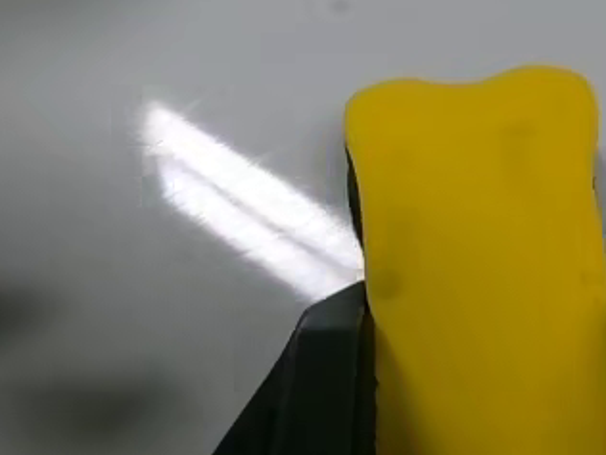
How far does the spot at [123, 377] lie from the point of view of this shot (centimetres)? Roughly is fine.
12 centimetres
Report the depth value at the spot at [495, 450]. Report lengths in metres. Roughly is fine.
0.08 metres
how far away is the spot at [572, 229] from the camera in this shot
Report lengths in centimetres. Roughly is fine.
9 centimetres
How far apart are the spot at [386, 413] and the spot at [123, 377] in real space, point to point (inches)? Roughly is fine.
2 inches
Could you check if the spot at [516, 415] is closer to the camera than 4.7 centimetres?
no
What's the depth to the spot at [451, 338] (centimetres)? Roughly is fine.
9 centimetres
